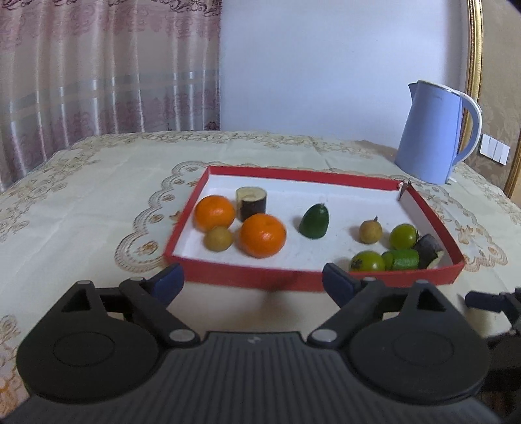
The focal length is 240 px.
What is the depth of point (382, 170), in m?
0.480
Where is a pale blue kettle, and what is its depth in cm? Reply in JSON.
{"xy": [427, 155], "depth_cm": 44.2}
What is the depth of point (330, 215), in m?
0.312
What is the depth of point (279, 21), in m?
0.937
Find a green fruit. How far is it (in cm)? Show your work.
Pixel: (313, 224)
Edges: (309, 238), (321, 203)
Span in pixels = sqrt((321 - 309)^2 + (238 - 203)^2) = 37 px
Physical span: about 4.1 cm
Depth = focal length * physical span / span in pixels = 240 * 4.1 / 37 = 26.6 cm
